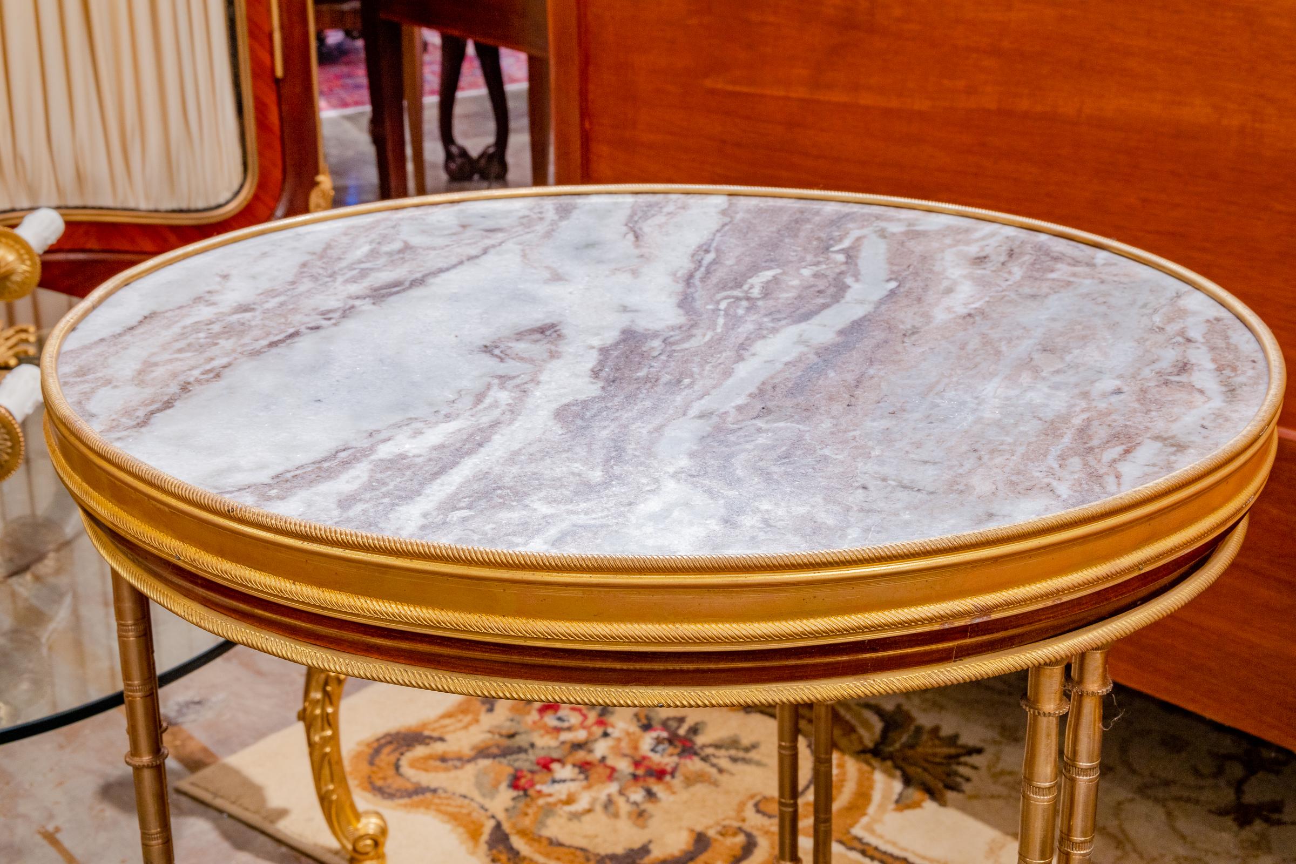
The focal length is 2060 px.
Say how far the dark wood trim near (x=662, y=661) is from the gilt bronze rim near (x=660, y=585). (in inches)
Straight line: 2.4 in.

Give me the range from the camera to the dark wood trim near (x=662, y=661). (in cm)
Looks like 114.5 cm.

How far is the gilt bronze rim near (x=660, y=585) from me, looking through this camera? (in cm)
Roughly 110.4 cm from the viewpoint.

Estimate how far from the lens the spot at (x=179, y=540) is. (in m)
That's 1.199 m.

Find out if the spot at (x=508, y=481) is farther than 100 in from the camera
No.

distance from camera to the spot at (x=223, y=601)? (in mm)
Its depth is about 1217 mm.

